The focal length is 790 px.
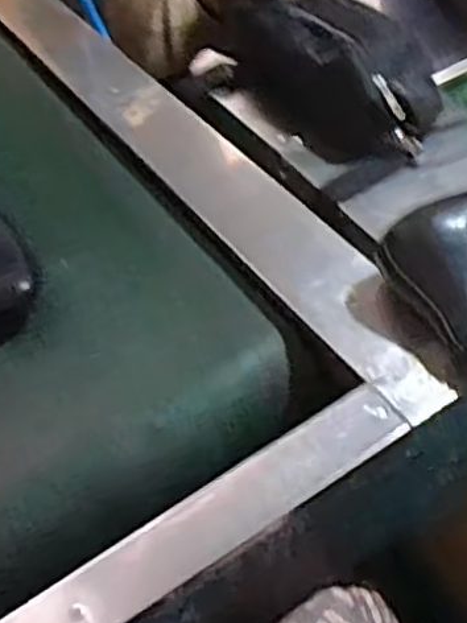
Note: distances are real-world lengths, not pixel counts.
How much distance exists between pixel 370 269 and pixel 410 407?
0.136 meters

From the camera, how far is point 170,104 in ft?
2.766

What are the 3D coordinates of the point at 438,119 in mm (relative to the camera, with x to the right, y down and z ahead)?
(211, -198, 797)

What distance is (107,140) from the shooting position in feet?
2.757

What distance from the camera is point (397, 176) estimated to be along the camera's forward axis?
0.769 meters

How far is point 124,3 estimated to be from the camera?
6.162 ft

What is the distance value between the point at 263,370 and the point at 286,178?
8.74 inches

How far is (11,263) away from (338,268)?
0.970ft

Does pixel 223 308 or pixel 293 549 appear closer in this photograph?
pixel 293 549

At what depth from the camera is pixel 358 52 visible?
75.9cm

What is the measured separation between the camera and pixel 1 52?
98.9 cm

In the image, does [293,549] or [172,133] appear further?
[172,133]

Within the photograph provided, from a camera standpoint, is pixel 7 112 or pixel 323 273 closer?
pixel 323 273

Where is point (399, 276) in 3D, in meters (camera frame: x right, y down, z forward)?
(0.125, -0.027, 0.590)

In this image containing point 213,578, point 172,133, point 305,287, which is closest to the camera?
point 213,578

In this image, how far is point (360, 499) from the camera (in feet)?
1.890

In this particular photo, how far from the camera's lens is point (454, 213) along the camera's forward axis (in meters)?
0.596

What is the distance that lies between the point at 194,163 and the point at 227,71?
176 millimetres

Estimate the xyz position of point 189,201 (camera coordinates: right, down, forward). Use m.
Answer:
(-0.041, -0.104, 0.740)

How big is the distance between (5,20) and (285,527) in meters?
0.795

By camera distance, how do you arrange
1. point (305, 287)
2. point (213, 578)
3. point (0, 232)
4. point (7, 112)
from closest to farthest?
point (213, 578)
point (305, 287)
point (0, 232)
point (7, 112)

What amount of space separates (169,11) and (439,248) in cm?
150.8

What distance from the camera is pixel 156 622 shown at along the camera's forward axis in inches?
20.78
